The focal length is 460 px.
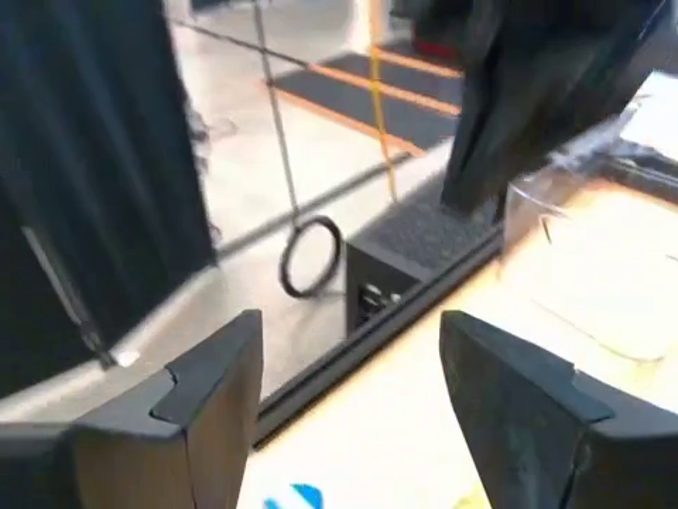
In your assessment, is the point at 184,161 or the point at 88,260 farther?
the point at 184,161

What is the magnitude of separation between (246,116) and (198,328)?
1984 millimetres

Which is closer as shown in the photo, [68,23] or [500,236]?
[500,236]

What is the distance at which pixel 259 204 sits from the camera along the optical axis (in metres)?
2.222

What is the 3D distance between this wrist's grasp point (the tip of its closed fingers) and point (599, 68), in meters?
0.152

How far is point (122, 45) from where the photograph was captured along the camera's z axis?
107.4 cm

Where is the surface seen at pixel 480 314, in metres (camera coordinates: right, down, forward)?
(0.125, 0.054, 0.416)

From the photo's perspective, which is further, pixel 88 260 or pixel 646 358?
pixel 88 260

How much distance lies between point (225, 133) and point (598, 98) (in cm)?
290.9

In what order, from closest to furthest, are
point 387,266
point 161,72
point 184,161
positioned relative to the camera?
1. point 387,266
2. point 161,72
3. point 184,161

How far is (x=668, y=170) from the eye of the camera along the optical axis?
1.866 feet

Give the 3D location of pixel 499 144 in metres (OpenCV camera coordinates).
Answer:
(0.071, -0.049, 0.209)

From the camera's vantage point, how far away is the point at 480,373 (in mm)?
87

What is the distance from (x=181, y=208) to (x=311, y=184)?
96.6cm

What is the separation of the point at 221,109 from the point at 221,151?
26.29 inches

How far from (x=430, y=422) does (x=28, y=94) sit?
1.065 m

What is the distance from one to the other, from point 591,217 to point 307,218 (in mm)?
1638

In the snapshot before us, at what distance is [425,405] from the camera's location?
1.131ft

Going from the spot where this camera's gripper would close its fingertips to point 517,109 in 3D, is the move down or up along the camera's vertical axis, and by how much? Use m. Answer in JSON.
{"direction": "up", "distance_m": 0.082}

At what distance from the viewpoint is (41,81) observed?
954 mm

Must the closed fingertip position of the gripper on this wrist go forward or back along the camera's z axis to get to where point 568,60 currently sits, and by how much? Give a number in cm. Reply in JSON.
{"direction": "forward", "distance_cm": 7.3}

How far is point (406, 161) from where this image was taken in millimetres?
2470

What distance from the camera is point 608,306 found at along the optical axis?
1.382ft

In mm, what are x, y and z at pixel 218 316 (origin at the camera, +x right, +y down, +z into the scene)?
(-423, 214, 1569)

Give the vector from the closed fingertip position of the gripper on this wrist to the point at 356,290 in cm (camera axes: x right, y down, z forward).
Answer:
(3.5, 6.1, 92.2)

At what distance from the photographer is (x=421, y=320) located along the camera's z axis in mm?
410

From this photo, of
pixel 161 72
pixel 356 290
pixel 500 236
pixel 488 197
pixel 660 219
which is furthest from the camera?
pixel 161 72
